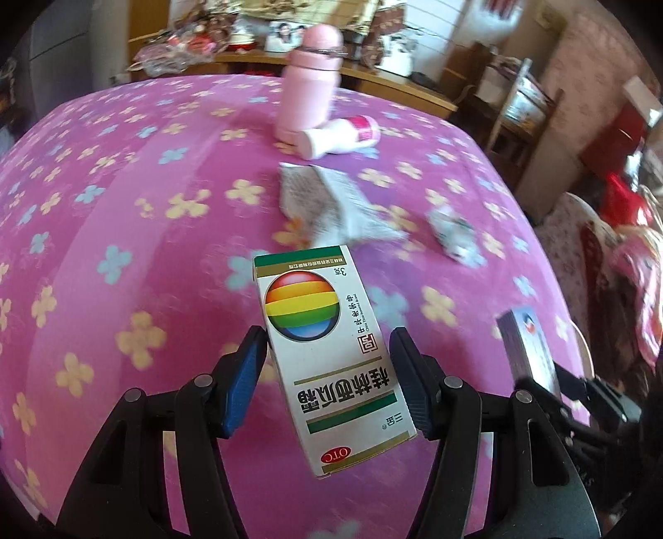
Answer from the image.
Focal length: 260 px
What depth would a depth sensor at the camera report for the spot at pixel x=336, y=176?
The spot at pixel x=336, y=176 lies at roughly 249 millimeters from the camera.

Please tell me the depth of the spot at pixel x=177, y=272 as seen from the camera.
Judging by eye, the spot at pixel x=177, y=272 is 176 millimeters from the camera.

I'm trying to tell which is farther from the camera, the spot at pixel x=504, y=97 or the spot at pixel x=293, y=172.
In terms of distance to the camera, between the spot at pixel x=504, y=97 and the spot at pixel x=293, y=172 the larger belongs to the spot at pixel x=504, y=97.

Check if the spot at pixel x=432, y=318 is closer to camera than the spot at pixel x=243, y=132. (Y/N)
Y.

How far off is the spot at pixel x=422, y=317 from whoever took this picture?
Looking through the camera, the spot at pixel x=422, y=317 is about 202 millimeters away.

